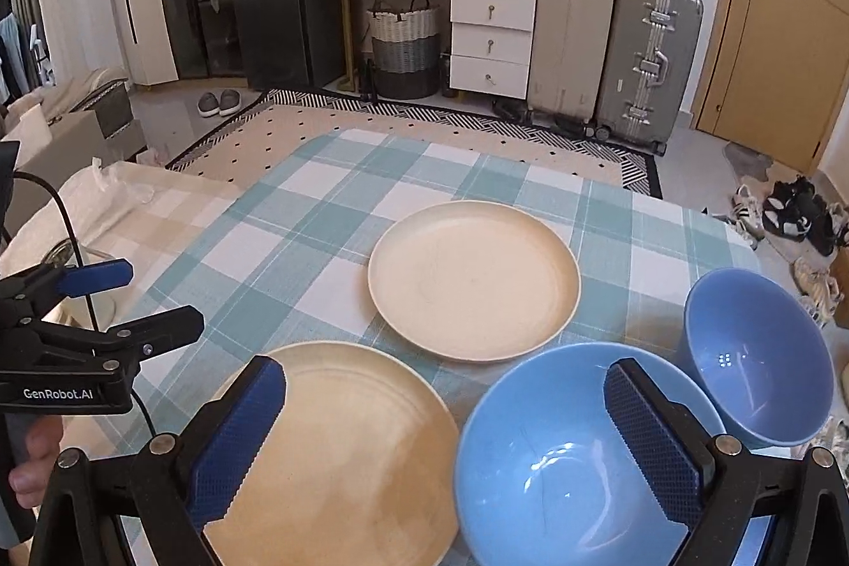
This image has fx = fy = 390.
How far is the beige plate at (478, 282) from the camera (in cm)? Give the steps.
Actual span ≈ 18.4 cm
Opposite edges: (369, 269), (579, 293)
Apparent span = sqrt((579 - 369)^2 + (293 - 269)^2) = 211 px
Depth = focal length * actual span / apparent span = 390 * 18.4 / 211 = 34.0 cm
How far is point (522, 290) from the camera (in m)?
0.344
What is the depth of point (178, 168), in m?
1.277
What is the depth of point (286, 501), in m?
0.200
